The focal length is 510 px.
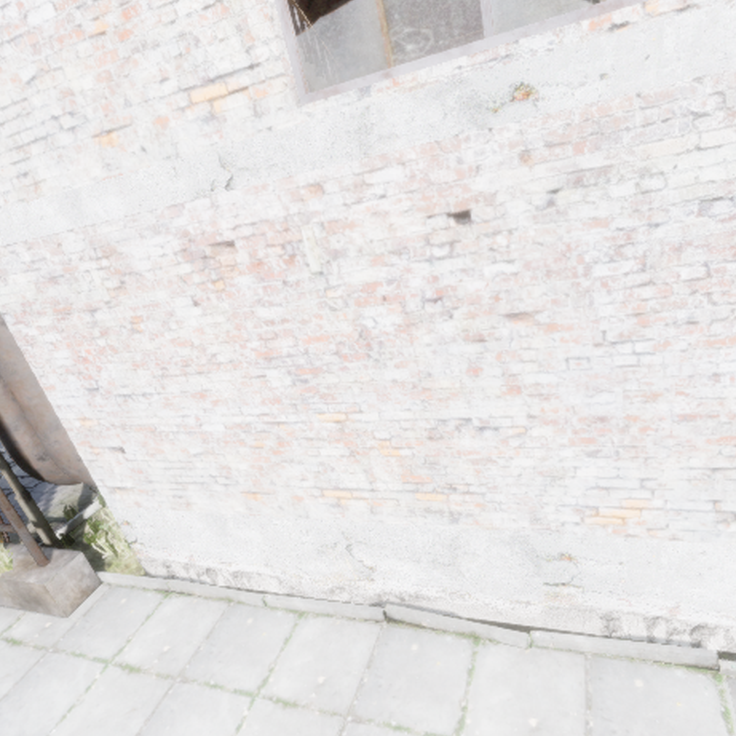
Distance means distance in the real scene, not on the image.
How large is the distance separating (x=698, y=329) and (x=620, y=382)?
58 cm

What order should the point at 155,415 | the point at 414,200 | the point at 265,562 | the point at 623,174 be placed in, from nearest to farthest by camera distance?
the point at 623,174 → the point at 414,200 → the point at 155,415 → the point at 265,562

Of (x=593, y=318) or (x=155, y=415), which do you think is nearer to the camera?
(x=593, y=318)

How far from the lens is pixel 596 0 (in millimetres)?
9399

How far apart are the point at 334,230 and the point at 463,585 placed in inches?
139

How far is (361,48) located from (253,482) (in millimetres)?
10299

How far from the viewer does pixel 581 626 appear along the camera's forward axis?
460 cm

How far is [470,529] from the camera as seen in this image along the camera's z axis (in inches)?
180

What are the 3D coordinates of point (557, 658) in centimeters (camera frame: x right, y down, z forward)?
(173, 265, 446)

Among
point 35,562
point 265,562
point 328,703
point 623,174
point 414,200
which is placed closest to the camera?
point 623,174

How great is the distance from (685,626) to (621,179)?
374 cm

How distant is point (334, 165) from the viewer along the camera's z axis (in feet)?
11.8

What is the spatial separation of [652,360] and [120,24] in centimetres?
432

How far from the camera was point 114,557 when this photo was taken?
7.53 meters

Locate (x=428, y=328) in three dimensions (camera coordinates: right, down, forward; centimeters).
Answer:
(47, -29, 386)

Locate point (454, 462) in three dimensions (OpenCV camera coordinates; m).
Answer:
(0.74, 0.81, 4.31)

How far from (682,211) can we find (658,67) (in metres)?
0.78

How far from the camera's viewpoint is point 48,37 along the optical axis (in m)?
3.98

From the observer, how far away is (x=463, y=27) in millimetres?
10659

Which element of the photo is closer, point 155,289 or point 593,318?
point 593,318

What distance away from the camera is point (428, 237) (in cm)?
357

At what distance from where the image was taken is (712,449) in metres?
3.47

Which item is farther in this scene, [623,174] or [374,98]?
[374,98]
